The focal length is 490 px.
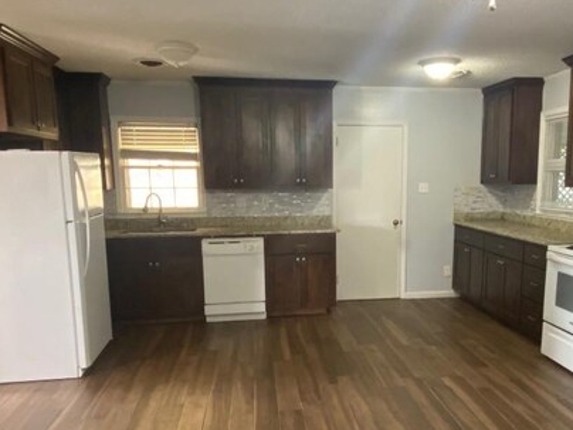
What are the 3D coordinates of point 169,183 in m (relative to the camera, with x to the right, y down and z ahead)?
(-1.22, -0.32, 5.36)

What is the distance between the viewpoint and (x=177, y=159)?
5.34 m

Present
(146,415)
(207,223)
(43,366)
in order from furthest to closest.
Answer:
(207,223) > (43,366) > (146,415)

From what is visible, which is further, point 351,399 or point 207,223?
point 207,223

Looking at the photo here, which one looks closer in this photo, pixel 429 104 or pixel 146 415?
pixel 146 415

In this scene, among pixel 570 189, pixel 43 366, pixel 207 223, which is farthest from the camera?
pixel 207 223

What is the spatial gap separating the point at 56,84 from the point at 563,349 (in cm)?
478

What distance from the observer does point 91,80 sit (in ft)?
15.9

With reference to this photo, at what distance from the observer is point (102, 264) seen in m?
4.26

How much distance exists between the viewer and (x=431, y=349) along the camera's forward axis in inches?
153

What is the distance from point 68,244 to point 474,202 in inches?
164

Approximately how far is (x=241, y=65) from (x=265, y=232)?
1563 mm

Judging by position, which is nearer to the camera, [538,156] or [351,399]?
[351,399]

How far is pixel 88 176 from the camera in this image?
3.90 m

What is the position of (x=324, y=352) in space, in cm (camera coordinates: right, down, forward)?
(32, 113, 392)

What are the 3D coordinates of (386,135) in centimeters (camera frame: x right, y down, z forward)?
(112, -87, 539)

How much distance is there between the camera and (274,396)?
3167 mm

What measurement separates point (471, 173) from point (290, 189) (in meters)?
2.10

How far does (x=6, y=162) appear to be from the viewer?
11.3 feet

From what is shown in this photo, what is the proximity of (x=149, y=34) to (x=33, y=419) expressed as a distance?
2.54 metres

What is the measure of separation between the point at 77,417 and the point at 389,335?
8.28ft

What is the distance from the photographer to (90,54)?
4076 mm

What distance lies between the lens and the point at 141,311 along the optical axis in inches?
190
